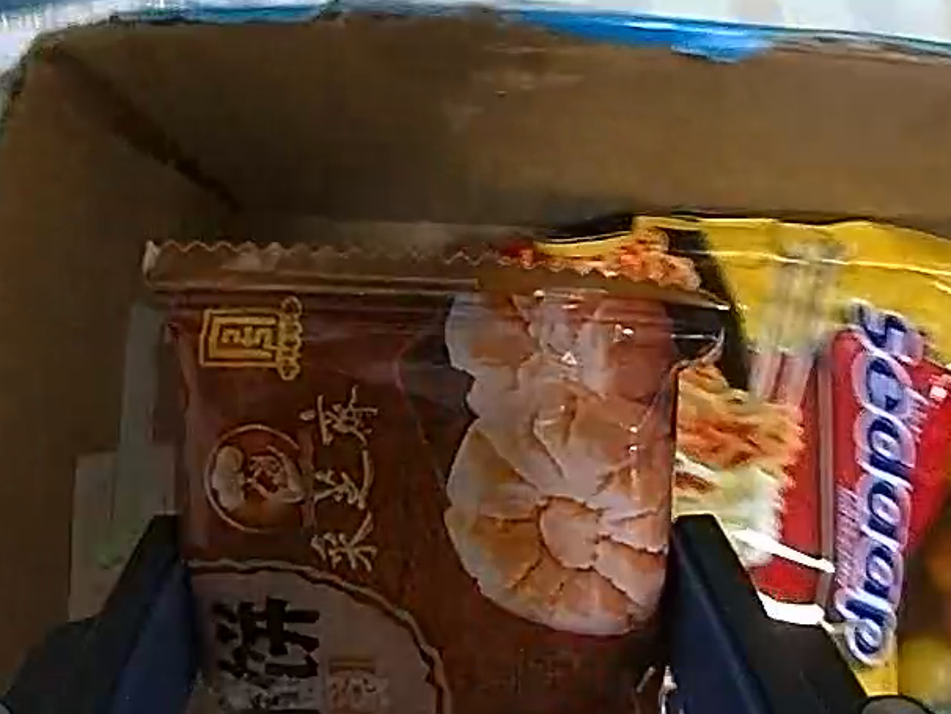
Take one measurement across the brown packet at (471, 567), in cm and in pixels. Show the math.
True size: about 5.1 cm
Edge pixels: (192, 578), (662, 560)
Size in pixels = sqrt((662 - 192)^2 + (578 - 560)^2) = 470 px
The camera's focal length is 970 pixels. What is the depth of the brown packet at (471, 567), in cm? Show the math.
Depth = focal length * true size / size in pixels = 970 * 5.1 / 470 = 10.5 cm
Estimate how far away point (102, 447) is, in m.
0.133
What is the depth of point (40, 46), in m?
0.101
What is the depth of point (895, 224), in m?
0.167
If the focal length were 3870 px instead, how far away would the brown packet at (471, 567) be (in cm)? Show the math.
Depth = focal length * true size / size in pixels = 3870 * 5.1 / 470 = 42.0 cm
